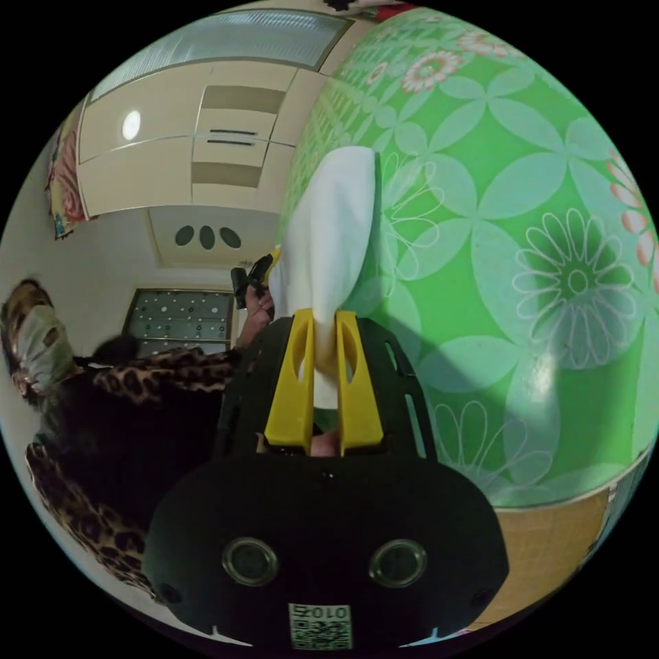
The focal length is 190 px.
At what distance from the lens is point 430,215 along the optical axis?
0.094 m
